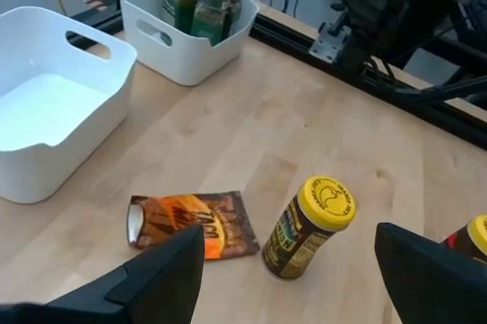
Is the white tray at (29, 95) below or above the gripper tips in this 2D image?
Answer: Above.
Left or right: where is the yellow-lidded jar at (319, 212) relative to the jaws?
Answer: Right.
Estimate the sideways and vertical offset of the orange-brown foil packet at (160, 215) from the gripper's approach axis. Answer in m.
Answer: 0.098 meters to the left; 0.072 meters down.
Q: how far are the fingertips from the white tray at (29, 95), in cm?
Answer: 40.2 centimeters.
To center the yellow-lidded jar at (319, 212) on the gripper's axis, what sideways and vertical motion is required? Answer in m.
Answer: 0.038 meters to the right; 0.050 meters down.
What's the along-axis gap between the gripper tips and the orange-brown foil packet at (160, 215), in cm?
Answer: 17.4 centimeters.
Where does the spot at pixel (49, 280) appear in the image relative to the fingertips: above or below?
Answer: Below.
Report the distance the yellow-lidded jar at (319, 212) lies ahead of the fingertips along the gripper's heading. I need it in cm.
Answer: 13.3 centimeters.
